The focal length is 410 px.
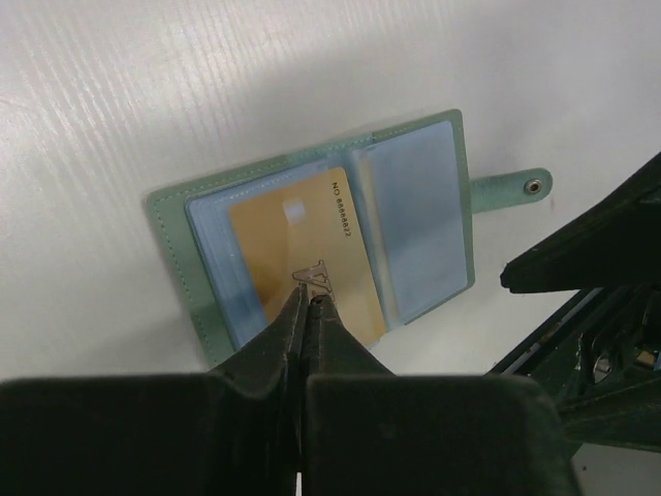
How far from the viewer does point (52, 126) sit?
0.128 metres

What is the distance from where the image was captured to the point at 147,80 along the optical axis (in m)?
0.140

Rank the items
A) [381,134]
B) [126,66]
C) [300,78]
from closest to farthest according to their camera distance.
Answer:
[126,66] → [300,78] → [381,134]

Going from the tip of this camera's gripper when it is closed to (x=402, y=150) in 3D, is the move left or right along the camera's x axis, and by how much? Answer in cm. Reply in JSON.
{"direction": "right", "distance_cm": 4.0}

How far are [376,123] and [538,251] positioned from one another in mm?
95

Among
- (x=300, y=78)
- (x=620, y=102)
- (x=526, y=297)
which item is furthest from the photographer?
(x=620, y=102)

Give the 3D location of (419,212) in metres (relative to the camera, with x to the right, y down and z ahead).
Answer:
(0.045, -0.021, 0.209)

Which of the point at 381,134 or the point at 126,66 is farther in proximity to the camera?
the point at 381,134

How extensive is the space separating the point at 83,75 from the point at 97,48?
10 millimetres

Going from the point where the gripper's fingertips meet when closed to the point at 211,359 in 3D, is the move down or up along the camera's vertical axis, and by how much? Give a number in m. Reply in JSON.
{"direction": "down", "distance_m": 0.025}

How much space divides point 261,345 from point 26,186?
9.7 centimetres

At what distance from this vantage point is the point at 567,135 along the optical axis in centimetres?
27.8

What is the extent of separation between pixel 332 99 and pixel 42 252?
4.95 inches

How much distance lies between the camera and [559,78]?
0.862 feet

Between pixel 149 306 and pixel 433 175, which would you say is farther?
pixel 433 175

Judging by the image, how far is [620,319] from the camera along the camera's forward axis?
35.6 cm

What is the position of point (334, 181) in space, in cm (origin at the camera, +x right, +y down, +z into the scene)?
(0.0, -3.0, 17.2)

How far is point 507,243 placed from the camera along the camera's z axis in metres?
0.262

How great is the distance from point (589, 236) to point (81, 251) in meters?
0.172

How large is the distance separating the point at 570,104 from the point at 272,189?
23.1 cm

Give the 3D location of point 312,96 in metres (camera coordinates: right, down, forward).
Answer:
(-0.009, -0.067, 0.173)

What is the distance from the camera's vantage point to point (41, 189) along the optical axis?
12.9 cm

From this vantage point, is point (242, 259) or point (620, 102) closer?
point (242, 259)

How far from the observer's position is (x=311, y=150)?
0.177m

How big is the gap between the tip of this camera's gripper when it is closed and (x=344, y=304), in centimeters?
3.8

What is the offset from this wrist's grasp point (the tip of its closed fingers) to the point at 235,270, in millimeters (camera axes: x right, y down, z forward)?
(-32, -12, 11)

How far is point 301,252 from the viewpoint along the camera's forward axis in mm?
170
